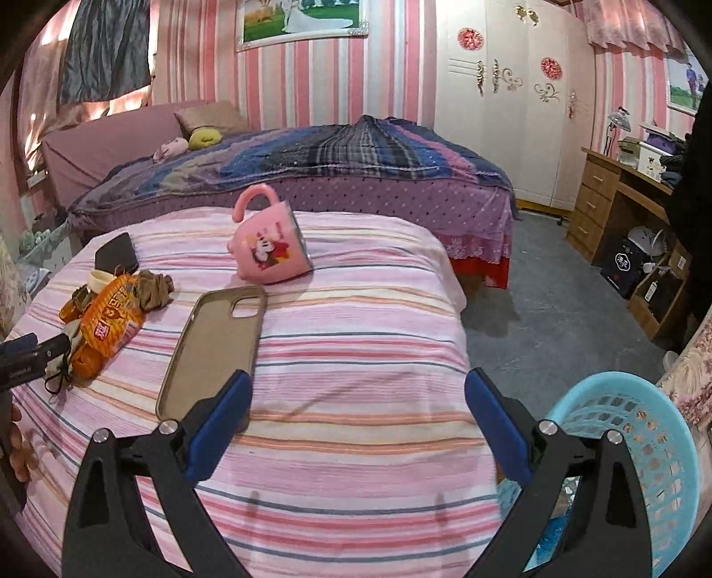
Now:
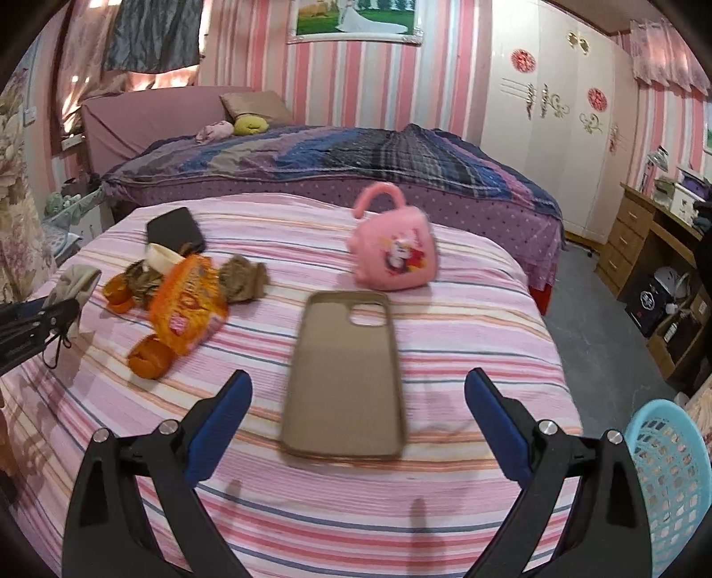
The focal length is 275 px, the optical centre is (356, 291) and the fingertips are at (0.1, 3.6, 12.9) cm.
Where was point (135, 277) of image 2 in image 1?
[80, 299]
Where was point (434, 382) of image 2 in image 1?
[284, 364]
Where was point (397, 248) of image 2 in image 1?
[261, 243]
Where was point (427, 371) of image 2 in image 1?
[281, 354]
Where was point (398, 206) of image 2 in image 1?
[271, 203]
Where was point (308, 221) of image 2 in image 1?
[219, 230]
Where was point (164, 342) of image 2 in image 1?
[94, 347]
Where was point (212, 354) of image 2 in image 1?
[130, 353]
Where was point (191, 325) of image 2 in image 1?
[111, 332]
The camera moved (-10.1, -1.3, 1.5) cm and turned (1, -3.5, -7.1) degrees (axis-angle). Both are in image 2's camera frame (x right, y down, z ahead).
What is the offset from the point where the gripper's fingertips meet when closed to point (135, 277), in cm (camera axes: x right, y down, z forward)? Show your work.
Same point in image 1: (80, 299)
Lens distortion: too large to triangulate
Estimated depth ≈ 21.2 cm
Right of the camera ≈ -22.5 cm
Down from the camera ≈ -1.4 cm
From the fingertips = (right, down, depth) - fingertips = (-22.5, -1.4, 21.2) - (0.1, 3.6, 12.9) = (-22.6, -5.0, 8.3) cm
Between the fingers? no
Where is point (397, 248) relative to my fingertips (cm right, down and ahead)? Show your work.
Same point in image 1: (261, 243)
Lens distortion: small
Corrected for the turn = (261, 243) rotated by (-1, 3.5, 7.1) degrees = (286, 239)
Shift in x = 286 - 397 = -111 px
Pixels from centre = 286 - 356 = -70 px
Depth = (focal length · move right - pixels from centre · move ahead) / shift = (275 · (-10.1) - (-70) · 1.5) / (-111) = (-2777.5 - (-105)) / (-111) = -2672.5 / (-111) = 24.1 cm
Right of the camera = (x - centre x) · depth / focal length = (397 - 356) · 24.1 / 275 = 3.6 cm
Down from the camera = (y - centre y) · depth / focal length = (248 - 291) · 24.1 / 275 = -3.8 cm
From the fingertips = (right, down, depth) - fingertips = (3.6, -3.8, 24.1) - (0.1, 3.6, 12.9) = (3.5, -7.4, 11.2) cm
Between the fingers? no
